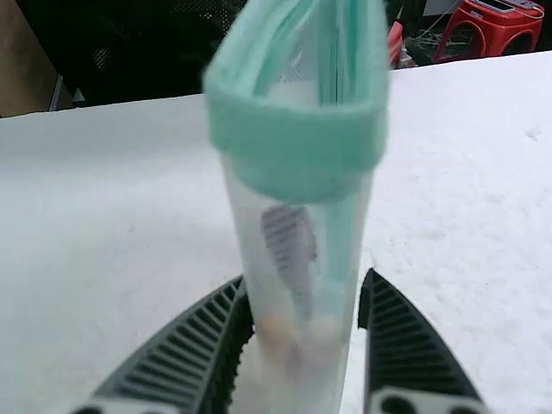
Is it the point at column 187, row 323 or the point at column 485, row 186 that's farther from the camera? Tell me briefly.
I'd go with the point at column 485, row 186.
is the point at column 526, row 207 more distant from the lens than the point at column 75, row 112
no
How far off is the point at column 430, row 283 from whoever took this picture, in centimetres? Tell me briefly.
Depth: 30.2 cm.
